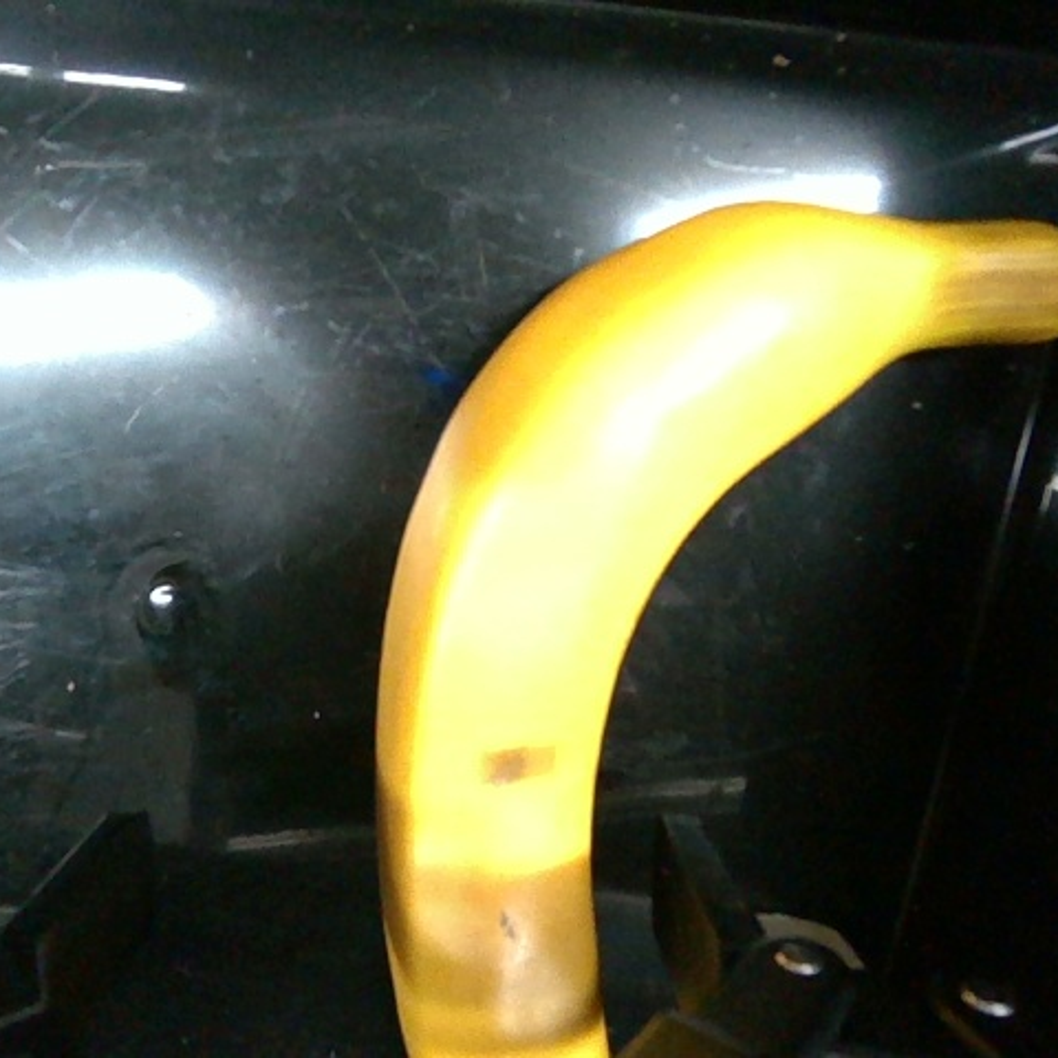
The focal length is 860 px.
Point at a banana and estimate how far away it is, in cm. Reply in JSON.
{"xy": [560, 638], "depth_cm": 11.9}
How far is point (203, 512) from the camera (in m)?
0.158
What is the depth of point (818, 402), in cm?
12.6
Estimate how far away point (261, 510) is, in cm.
15.7
